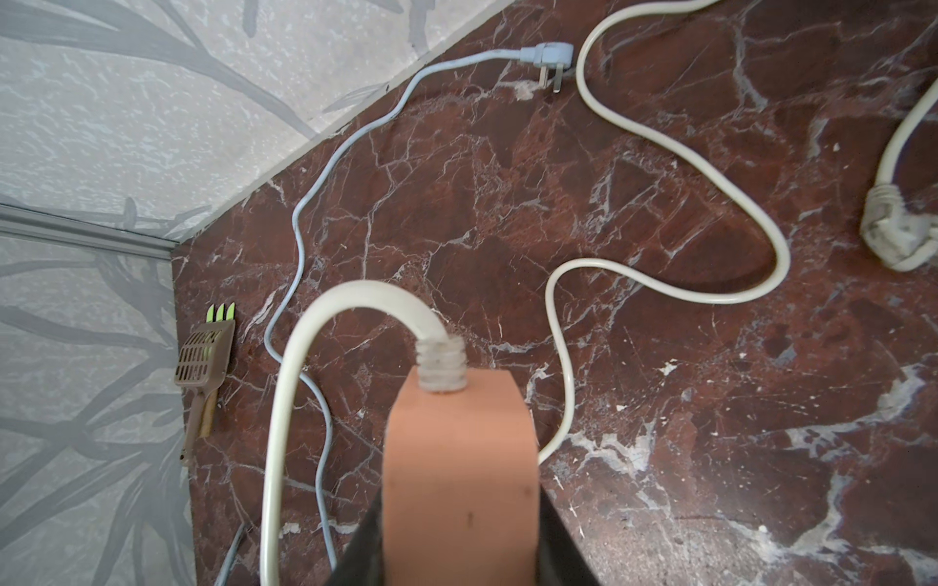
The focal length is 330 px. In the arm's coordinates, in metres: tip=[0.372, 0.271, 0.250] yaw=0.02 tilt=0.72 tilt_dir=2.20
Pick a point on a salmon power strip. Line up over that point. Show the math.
Salmon power strip: at (457, 446)
Where the gripper would land: (460, 482)
Gap right in the picture ≈ 0.010 m
Gap up in the picture ≈ 0.018 m
Picture right, in the arm's axes = (cos(yaw), sin(yaw)) = (cos(0.02), sin(0.02)) = (1.000, 0.020)
Picture up, in the arm's axes = (-sin(yaw), cos(yaw)) = (-0.020, 1.000)
Move = gap right × picture right + gap up × picture up = 0.010 × (1.000, 0.020) + 0.018 × (-0.020, 1.000) = (0.010, 0.018) m
New position = tip + move = (0.372, 0.271) + (0.010, 0.018) = (0.382, 0.289) m
Length of the move = √(0.010² + 0.018²) = 0.021 m
Lined up before the move (within 0.02 m)? 0.021 ≥ 0.02, so no
